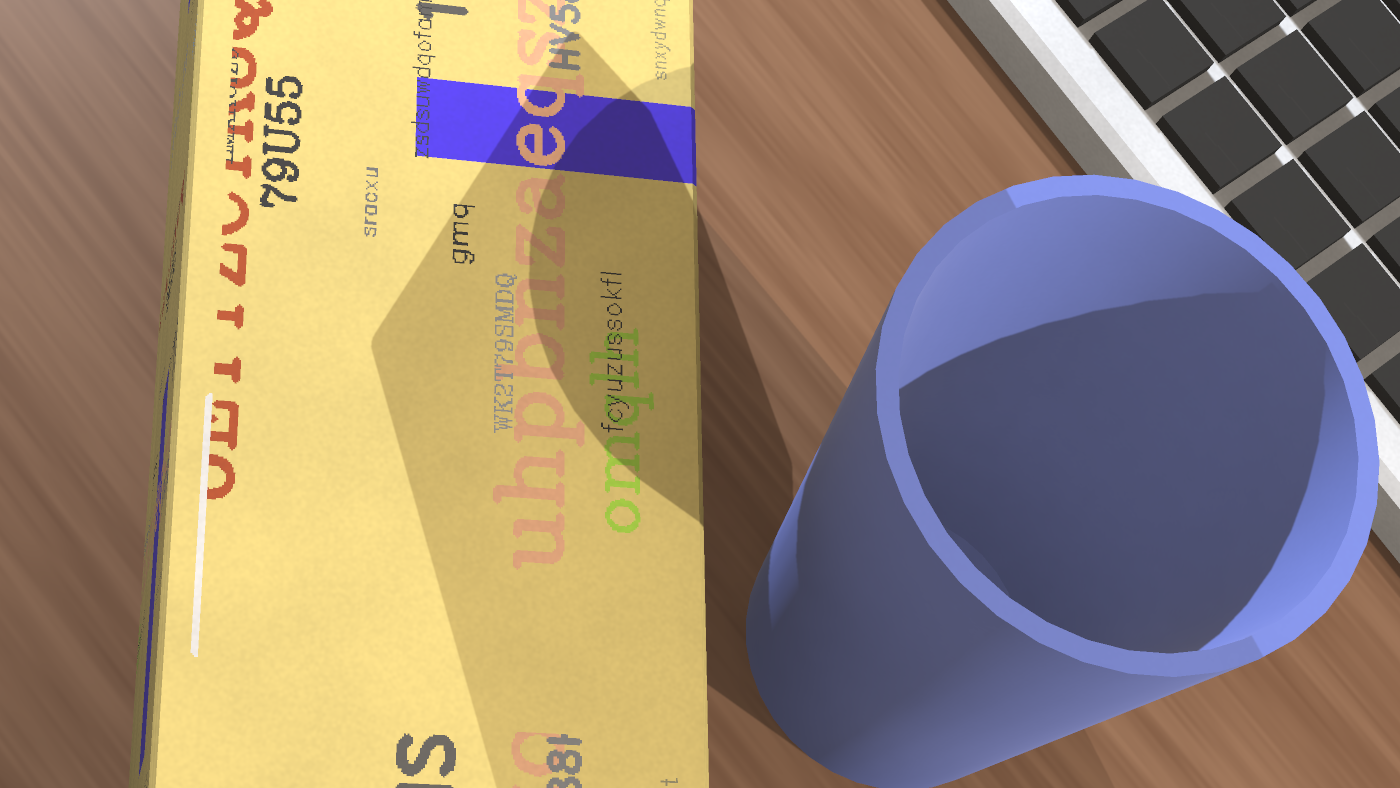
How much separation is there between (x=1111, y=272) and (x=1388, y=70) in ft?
0.442

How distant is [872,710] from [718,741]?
0.041 meters

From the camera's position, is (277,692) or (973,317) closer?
(277,692)

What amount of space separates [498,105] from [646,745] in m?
0.094

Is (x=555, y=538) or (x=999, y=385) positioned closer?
(x=555, y=538)

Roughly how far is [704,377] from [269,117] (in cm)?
10.0

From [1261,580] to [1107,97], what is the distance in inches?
5.12

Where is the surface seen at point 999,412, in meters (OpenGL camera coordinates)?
(0.046, -0.003, -0.401)

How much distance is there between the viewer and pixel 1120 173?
18.13 inches

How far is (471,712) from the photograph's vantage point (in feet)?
1.114

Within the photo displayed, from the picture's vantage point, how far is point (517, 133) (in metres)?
0.373

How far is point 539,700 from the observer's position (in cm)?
34.2

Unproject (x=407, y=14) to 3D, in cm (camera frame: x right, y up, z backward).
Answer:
(-4.2, 5.4, -37.6)

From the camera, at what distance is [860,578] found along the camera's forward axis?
1.153ft

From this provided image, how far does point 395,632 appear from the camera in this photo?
34.1 cm

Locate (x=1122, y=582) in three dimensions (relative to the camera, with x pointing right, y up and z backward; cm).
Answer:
(6.4, -2.9, -39.9)

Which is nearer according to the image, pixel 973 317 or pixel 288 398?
pixel 288 398

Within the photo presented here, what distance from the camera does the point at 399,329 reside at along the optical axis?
1.172 ft

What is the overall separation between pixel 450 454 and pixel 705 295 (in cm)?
9.9

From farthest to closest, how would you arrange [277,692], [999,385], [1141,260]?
[999,385] > [1141,260] > [277,692]

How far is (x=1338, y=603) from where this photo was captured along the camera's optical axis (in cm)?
45.0

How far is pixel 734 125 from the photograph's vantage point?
0.456m

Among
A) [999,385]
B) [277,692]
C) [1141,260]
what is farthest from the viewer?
[999,385]
